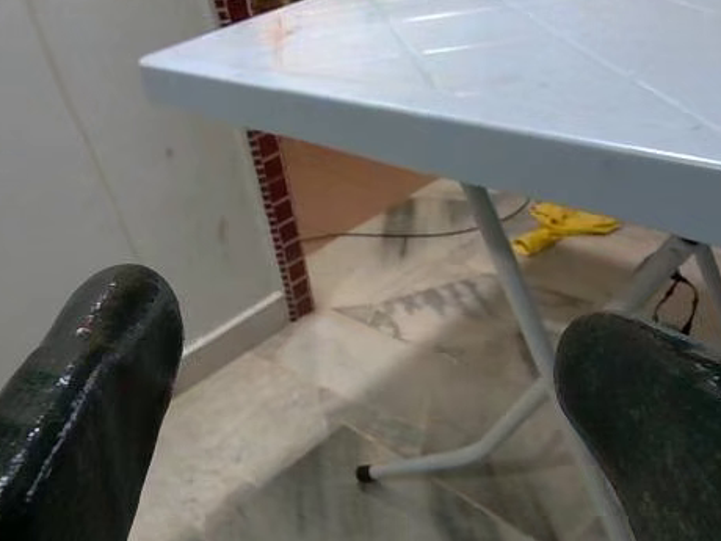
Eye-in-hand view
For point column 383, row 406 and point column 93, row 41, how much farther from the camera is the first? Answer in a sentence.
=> The distance from the camera to point column 383, row 406 minus the distance to point column 93, row 41 comes out to 187 millimeters.
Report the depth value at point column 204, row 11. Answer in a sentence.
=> The camera sees point column 204, row 11 at a depth of 1105 millimeters.
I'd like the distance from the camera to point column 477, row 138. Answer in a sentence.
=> The camera is separated from point column 477, row 138 by 392 millimeters.
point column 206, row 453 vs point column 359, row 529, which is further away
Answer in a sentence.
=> Of point column 206, row 453 and point column 359, row 529, the one with the larger depth is point column 206, row 453.
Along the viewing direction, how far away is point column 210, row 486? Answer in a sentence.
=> In camera coordinates, point column 210, row 486 has a depth of 1082 millimeters.
